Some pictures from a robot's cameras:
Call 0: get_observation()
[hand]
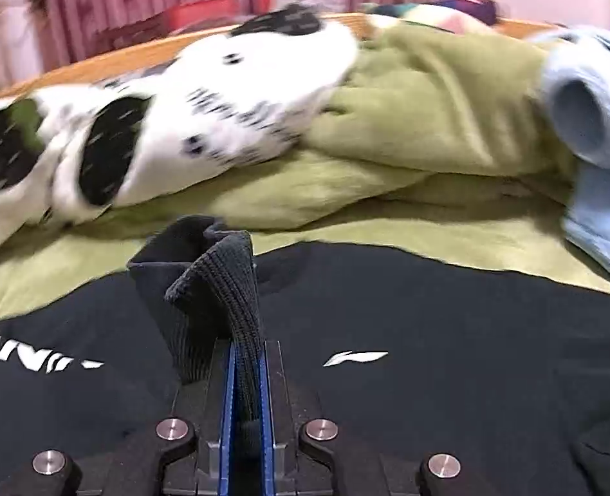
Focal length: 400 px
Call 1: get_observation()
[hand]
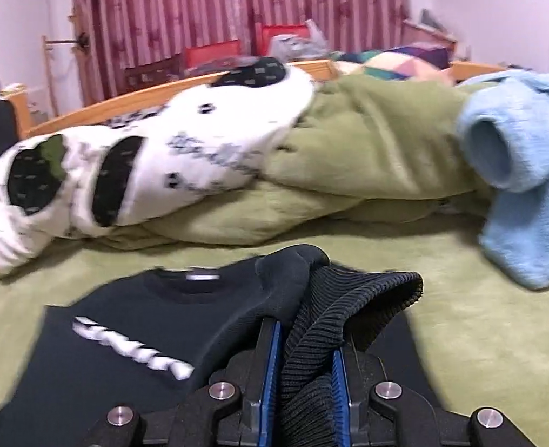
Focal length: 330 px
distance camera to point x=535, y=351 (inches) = 10.4
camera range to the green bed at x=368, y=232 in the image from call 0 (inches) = 19.5
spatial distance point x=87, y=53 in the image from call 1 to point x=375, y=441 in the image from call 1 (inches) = 106.3
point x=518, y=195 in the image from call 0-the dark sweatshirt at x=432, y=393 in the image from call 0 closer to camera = dark sweatshirt at x=432, y=393 in the image from call 0
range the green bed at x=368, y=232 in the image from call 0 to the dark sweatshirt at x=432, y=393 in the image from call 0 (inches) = 9.8
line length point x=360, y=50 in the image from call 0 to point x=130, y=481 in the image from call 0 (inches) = 24.9
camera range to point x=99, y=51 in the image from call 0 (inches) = 72.1
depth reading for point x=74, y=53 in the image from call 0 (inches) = 71.7
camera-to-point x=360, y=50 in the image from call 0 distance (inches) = 22.4
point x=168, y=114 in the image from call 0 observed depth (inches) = 17.3
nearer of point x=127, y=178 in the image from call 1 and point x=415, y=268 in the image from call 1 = point x=415, y=268 in the image from call 1
